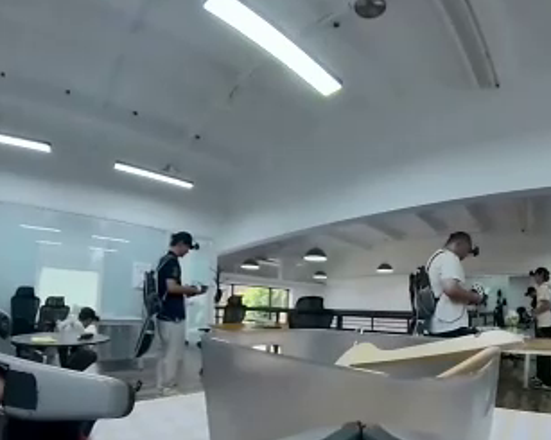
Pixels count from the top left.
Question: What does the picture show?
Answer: A bright, open office with a translucent bin holding pale wooden-looking items in the foreground, and several people standing or sitting behind it, some wearing head-mounted devices and backpacks.

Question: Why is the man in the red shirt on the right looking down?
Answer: The man on the right looking down is wearing a white shirt, not a red one, and he seems to be attending to something in his hands.

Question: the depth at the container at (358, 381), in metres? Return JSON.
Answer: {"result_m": 0.16}

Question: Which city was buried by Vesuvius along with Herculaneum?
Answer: Pompeii was buried along with Herculaneum when Vesuvius erupted in AD 79.

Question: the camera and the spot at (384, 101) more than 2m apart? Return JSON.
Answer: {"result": true}

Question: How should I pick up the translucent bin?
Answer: Grip it firmly by its rim or opposite sides and keep it level so the items inside don't tip out.

